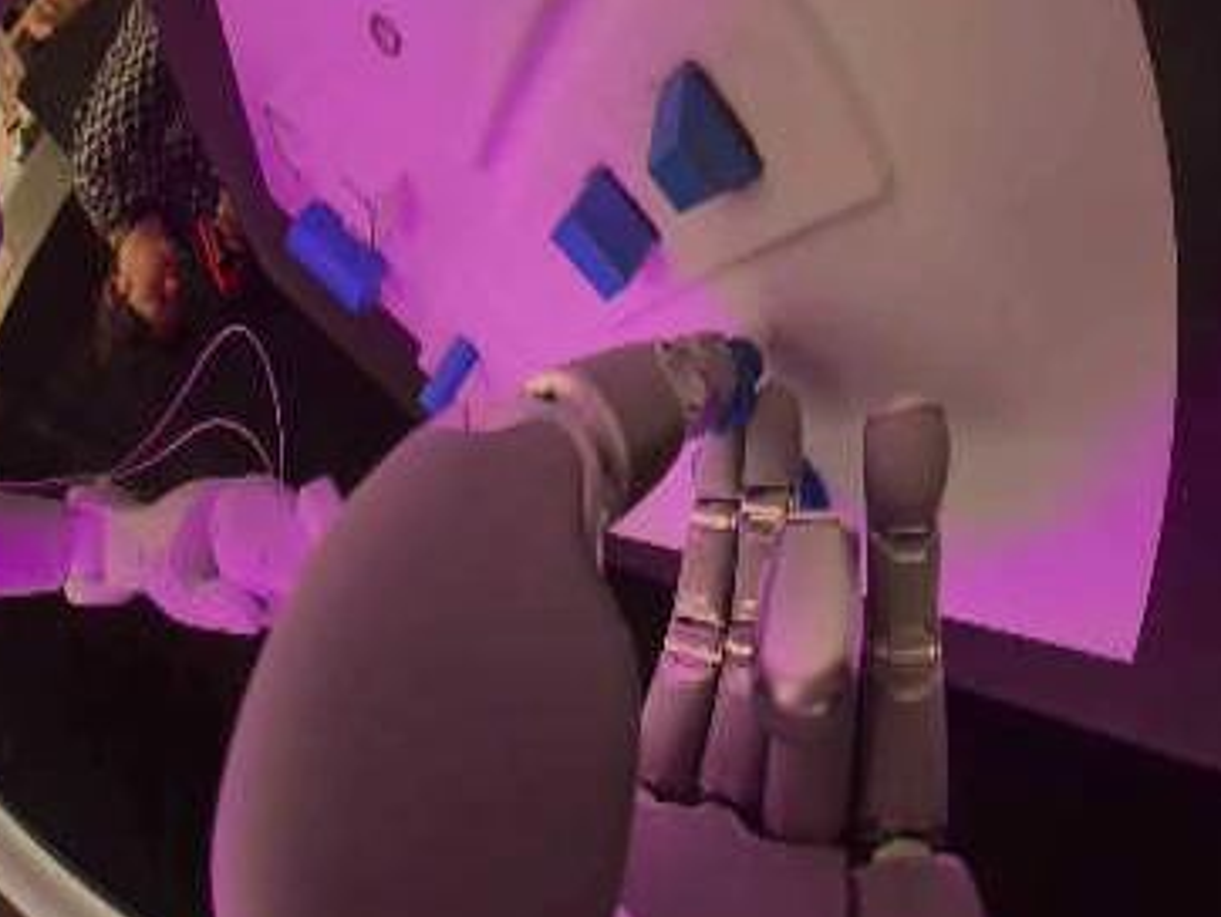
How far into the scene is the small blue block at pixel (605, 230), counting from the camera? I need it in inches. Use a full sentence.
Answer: The camera is separated from the small blue block at pixel (605, 230) by 4.1 in.
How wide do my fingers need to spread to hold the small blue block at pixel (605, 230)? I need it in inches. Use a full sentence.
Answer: The width across the small blue block at pixel (605, 230) works out to 0.8 in.
